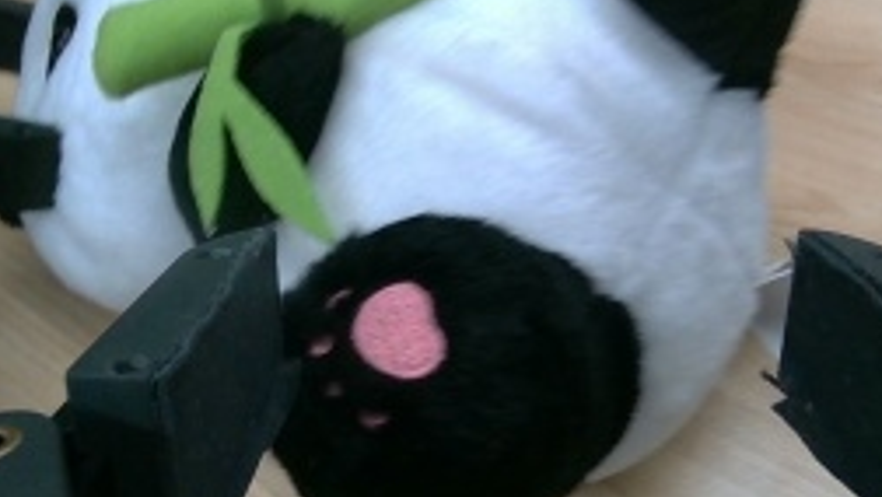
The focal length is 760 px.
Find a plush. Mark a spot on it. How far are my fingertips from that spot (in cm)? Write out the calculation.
Where the fingertips would meet: at (531, 274), depth: about 11.2 cm
Plush: at (442, 82), depth: about 15.1 cm
Forward = object depth - fingertip depth = 15.1 - 11.2 = 3.9 cm
Right of the fingertips: about -1.4 cm
Down from the fingertips: about -3.6 cm
Distance = sqrt(forward^2 + right^2 + down^2) = sqrt(3.9^2 + (-1.4)^2 + (-3.6)^2) = 5.5 cm
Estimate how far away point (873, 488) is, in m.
0.080
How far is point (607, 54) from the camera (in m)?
0.149
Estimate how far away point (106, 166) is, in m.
0.193
